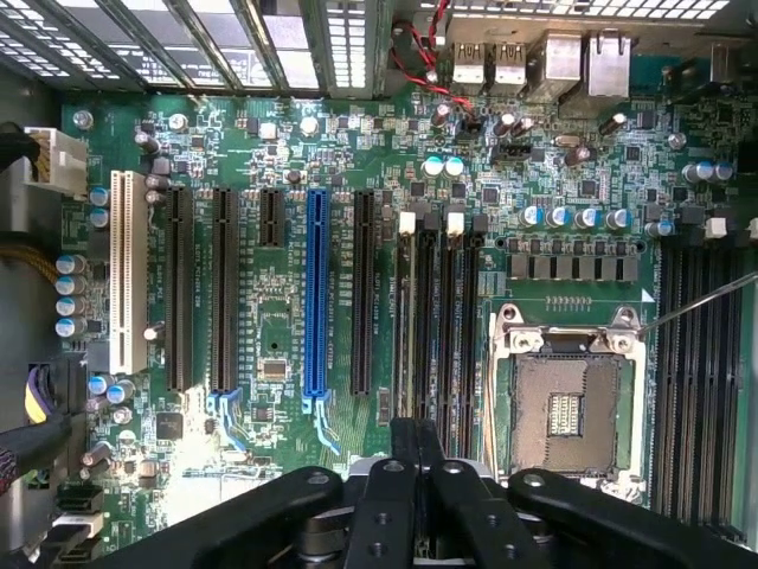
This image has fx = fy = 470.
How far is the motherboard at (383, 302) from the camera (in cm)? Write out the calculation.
Actual size ≈ 27.1 cm
Endpoints: (58, 325), (659, 284)
Apparent size = √((659 − 58)² + (325 − 284)²) = 602 px
Depth = focal length × actual size / apparent size = 470 × 27.1 / 602 = 21.2 cm
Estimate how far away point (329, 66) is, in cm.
17.8
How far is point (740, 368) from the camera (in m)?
0.218
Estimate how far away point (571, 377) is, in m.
0.215
